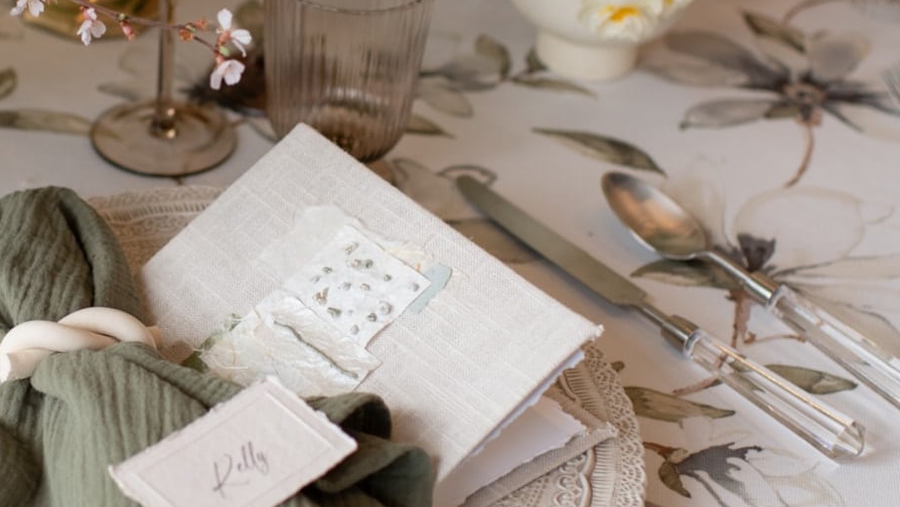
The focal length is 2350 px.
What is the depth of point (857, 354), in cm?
88.1
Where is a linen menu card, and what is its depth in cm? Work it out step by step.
Pixel: (358, 302)
Opposite edges: (178, 234), (555, 375)
Size in the image = √((555 − 178)² + (375 − 234)²) = 403 px
Actual size ≈ 14.2 cm
Distance from the camera = focal length × actual size ÷ size in the image = 2350 × 14.2 ÷ 403 = 82.8 cm
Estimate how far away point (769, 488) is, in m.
0.81
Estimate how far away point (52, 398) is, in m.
0.78
